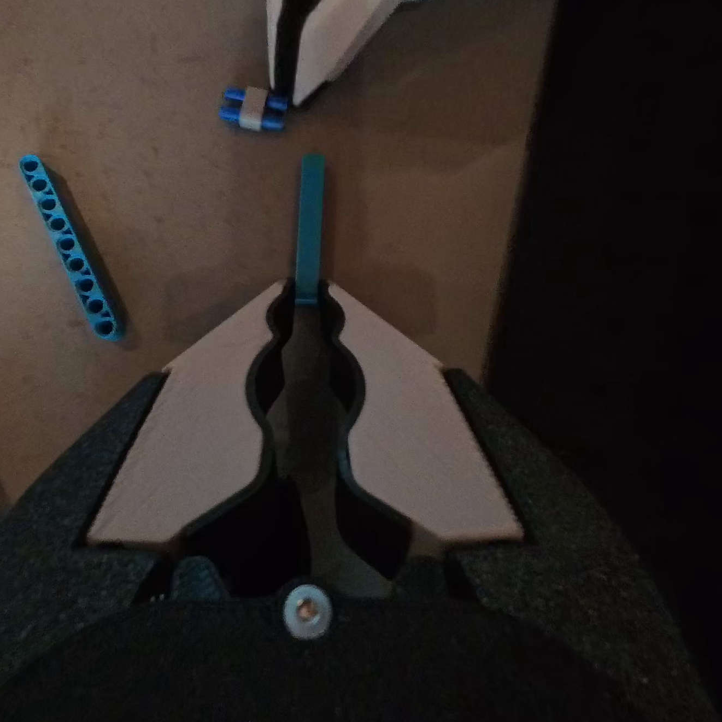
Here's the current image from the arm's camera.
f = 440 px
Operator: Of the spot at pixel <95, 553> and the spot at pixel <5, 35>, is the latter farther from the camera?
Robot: yes
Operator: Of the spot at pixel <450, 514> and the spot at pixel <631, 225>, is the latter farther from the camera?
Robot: yes
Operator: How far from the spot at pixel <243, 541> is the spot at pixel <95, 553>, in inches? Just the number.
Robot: 0.9
